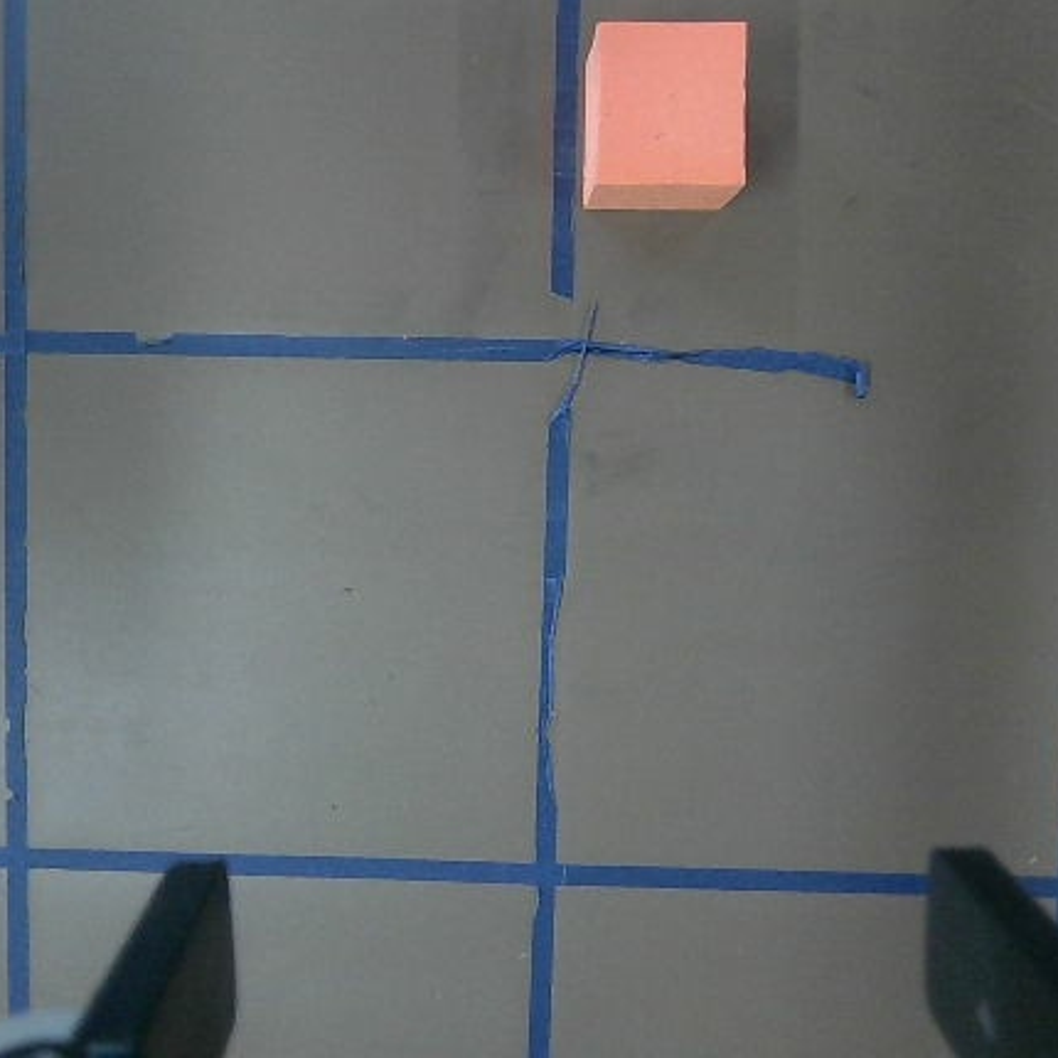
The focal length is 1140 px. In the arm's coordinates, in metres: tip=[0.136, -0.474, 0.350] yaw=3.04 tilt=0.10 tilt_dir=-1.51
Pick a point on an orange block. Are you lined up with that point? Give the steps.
Orange block: at (665, 79)
Going straight down, the gripper lands at: (535, 595)
Offset right in the picture ≈ 0.053 m
Offset up in the picture ≈ 0.201 m
Picture right, in the arm's axes = (cos(yaw), sin(yaw)) = (cos(3.04), sin(3.04)) = (-0.995, 0.101)
Picture up, in the arm's axes = (-sin(yaw), cos(yaw)) = (-0.101, -0.995)
Move = offset right × picture right + offset up × picture up = 0.053 × (-0.995, 0.101) + 0.201 × (-0.101, -0.995) = (-0.073, -0.195) m
Target = tip + move = (0.136, -0.474) + (-0.073, -0.195) = (0.063, -0.669) m
Distance to move = √((-0.073)² + (-0.195)²) = 0.208 m
Lined up (within 0.02 m)? 0.208 ≥ 0.02, so no
